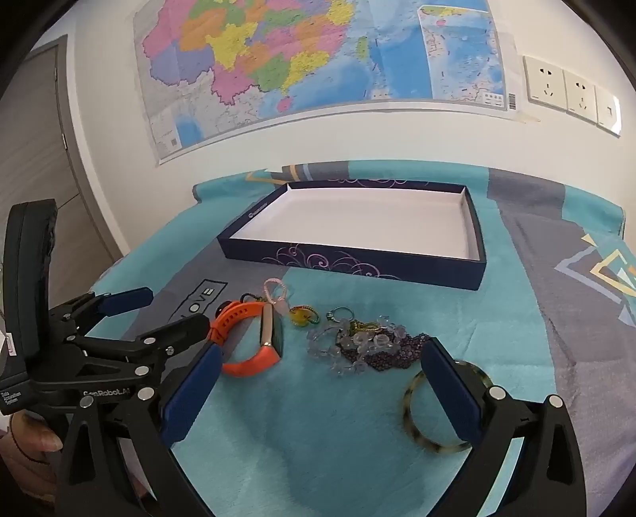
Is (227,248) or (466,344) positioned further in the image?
(227,248)

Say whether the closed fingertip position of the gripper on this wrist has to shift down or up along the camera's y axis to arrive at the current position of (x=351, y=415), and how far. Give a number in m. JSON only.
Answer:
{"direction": "down", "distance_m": 0.049}

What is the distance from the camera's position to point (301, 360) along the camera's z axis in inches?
6.62

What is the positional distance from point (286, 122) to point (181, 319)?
1.430 ft

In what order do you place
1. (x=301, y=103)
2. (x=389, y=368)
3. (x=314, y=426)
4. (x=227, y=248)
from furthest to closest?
(x=301, y=103) → (x=227, y=248) → (x=389, y=368) → (x=314, y=426)

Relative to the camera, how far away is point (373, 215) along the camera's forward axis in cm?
31.3

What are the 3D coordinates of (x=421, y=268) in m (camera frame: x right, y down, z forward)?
(0.086, -0.005, 0.195)

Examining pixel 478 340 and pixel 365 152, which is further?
pixel 365 152

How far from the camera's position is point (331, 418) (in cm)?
13.0

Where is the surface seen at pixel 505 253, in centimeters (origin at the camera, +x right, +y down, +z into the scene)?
(20.3, -2.2, 21.0)

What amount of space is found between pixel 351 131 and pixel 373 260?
301 millimetres

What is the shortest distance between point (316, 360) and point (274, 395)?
0.039m

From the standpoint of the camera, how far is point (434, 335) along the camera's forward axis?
161mm

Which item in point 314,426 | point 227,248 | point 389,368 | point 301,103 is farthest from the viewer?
point 301,103

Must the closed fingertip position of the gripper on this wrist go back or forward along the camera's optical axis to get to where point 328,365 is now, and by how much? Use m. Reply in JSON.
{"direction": "forward", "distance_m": 0.032}

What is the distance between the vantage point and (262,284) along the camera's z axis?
9.69 inches

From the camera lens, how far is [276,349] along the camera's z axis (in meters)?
0.166

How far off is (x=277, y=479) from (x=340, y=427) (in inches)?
1.99

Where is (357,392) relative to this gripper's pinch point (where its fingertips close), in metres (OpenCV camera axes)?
(0.022, 0.039, 0.012)

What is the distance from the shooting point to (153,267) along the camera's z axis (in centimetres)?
32.8

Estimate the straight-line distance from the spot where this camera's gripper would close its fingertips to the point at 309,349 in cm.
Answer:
5.1

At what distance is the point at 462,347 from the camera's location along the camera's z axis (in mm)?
147

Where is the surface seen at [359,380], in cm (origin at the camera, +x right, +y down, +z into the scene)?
(2.6, 7.0, 14.8)

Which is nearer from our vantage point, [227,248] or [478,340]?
[478,340]

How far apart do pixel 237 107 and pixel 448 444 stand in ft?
2.021

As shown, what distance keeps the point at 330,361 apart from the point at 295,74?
1.548ft

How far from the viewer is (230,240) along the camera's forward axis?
27.4cm
